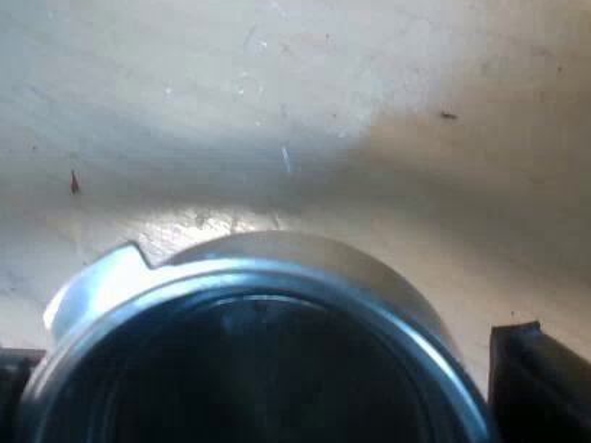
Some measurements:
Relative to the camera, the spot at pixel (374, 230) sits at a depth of 226 mm.
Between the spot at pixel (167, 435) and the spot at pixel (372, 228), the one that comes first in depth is the spot at pixel (167, 435).
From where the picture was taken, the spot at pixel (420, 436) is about 121 mm away.
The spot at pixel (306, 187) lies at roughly 228 mm from the camera.
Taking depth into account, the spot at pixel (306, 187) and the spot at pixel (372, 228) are 20 mm apart.
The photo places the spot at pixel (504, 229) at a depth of 219 mm.
